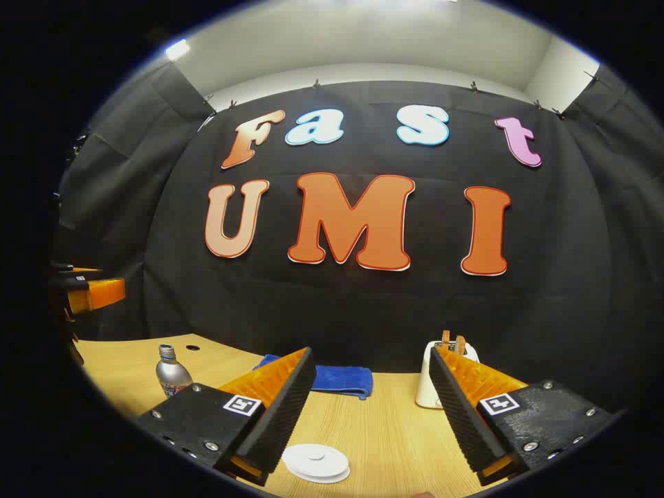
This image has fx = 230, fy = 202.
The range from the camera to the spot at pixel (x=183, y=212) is 0.888 metres.
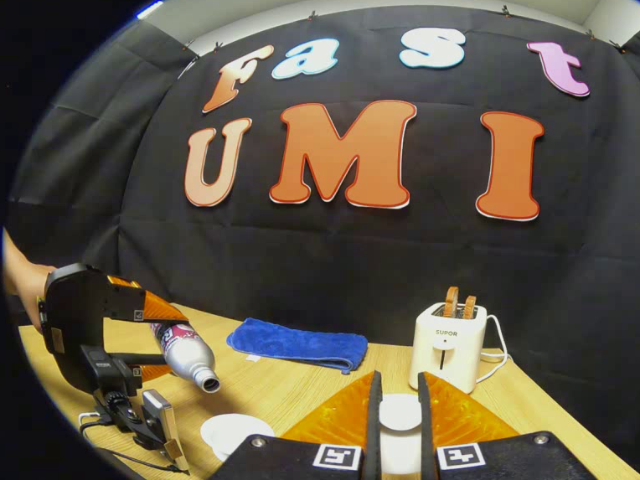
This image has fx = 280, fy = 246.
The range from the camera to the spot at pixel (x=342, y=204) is 0.641 metres.
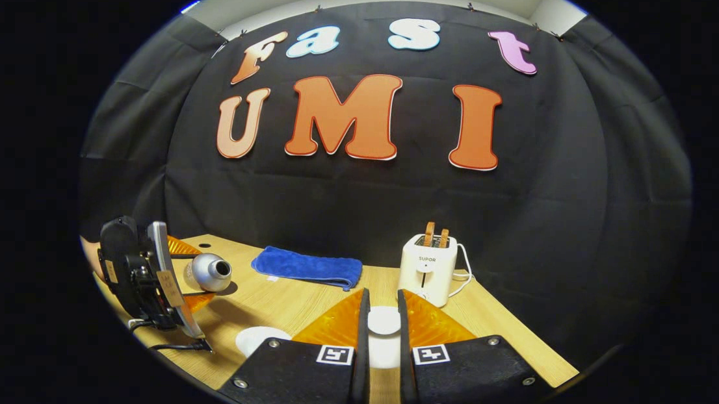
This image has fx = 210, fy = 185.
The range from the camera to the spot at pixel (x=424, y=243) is 0.468 metres.
